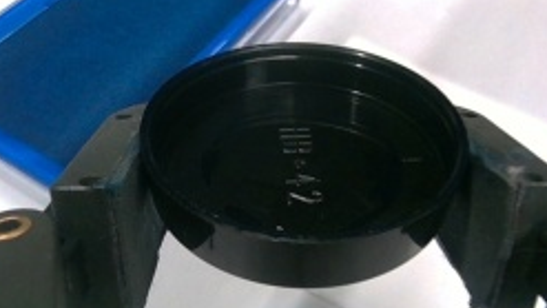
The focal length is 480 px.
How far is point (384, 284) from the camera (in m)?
0.147
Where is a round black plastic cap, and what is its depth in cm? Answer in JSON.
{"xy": [304, 140], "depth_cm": 10.9}
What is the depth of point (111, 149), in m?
0.086
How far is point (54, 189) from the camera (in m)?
0.075
